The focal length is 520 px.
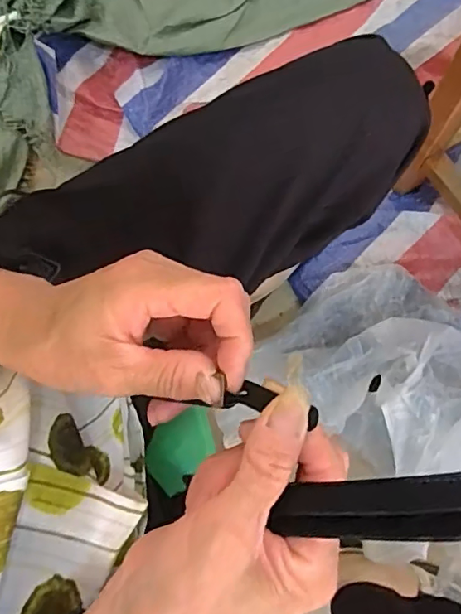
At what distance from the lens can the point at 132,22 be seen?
2.575ft

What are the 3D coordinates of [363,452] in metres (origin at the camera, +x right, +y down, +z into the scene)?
(0.170, 0.172, 0.669)

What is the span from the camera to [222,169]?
1.103 feet

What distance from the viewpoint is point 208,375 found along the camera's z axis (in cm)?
23.6

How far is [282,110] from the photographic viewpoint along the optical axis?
0.328 metres

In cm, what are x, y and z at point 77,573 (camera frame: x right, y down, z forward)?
(-7.6, 13.2, 29.5)

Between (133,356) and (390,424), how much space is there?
0.418 m

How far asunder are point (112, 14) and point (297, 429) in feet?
2.656

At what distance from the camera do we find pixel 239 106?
33.8 cm

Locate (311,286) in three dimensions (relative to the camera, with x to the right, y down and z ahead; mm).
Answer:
(120, -38, 740)

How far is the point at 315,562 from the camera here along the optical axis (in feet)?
0.716

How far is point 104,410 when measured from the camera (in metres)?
0.331

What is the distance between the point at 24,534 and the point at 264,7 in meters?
0.819

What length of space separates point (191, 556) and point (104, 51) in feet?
2.713

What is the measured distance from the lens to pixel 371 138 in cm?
31.8

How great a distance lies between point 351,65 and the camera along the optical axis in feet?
1.072
